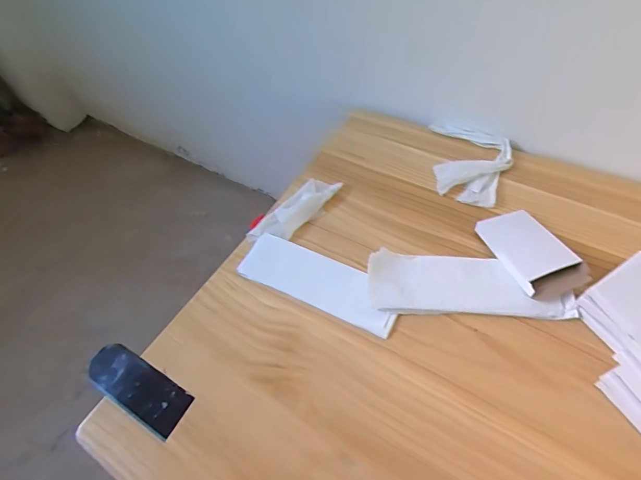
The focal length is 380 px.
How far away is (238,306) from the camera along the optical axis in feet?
1.858

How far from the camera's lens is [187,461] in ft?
1.492

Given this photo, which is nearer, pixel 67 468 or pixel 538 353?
pixel 538 353

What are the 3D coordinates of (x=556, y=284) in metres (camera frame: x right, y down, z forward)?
(0.325, 0.061, 0.518)

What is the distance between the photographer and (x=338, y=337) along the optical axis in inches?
20.24

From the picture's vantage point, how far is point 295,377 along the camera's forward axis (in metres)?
0.499

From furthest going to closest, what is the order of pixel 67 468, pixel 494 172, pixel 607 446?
pixel 67 468 → pixel 494 172 → pixel 607 446

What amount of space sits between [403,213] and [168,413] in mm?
468

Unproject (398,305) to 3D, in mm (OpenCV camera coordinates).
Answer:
(113, 95, 543)

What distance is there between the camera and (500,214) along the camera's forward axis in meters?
0.620

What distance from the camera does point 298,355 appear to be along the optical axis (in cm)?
51.6

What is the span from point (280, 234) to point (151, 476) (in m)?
0.376

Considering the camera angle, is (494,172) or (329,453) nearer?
(329,453)

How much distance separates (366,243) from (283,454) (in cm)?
33.4

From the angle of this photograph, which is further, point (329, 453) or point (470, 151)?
point (470, 151)

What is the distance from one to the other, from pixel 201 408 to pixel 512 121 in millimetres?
738

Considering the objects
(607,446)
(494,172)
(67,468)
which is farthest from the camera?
(67,468)

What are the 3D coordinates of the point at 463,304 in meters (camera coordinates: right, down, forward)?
(0.202, 0.091, 0.531)

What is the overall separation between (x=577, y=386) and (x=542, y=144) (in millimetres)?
472

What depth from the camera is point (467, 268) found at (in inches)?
21.63

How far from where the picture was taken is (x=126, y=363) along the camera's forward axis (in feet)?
1.749

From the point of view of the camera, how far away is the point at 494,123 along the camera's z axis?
744 mm

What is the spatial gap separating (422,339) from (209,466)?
310mm
